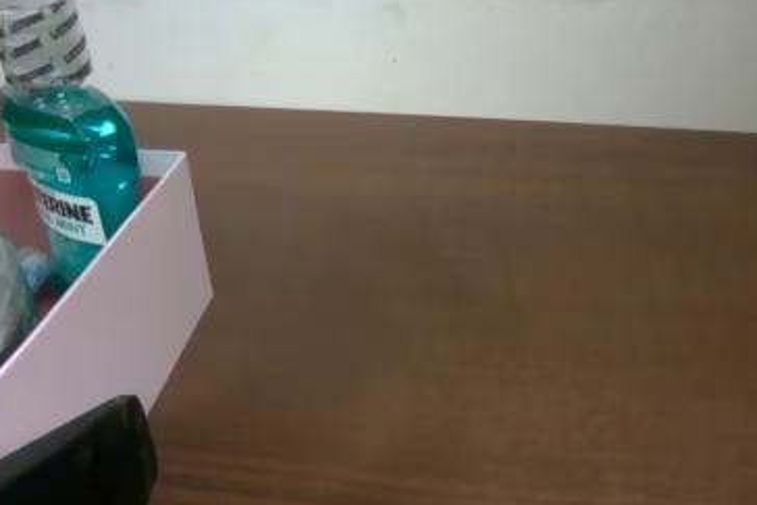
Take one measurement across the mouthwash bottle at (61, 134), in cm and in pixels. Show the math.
Real span ~ 5.4 cm
Endpoints: (10, 150), (126, 115)
Span in the image = sqrt((126 - 10)**2 + (150 - 115)**2) = 121 px
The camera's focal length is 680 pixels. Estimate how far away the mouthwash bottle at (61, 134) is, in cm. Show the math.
Depth = focal length * real span / span in the image = 680 * 5.4 / 121 = 30.3 cm
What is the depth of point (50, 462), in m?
0.072
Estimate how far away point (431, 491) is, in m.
0.284
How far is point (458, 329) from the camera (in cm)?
37.3
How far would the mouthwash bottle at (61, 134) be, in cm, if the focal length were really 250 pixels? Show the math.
Depth = focal length * real span / span in the image = 250 * 5.4 / 121 = 11.2 cm
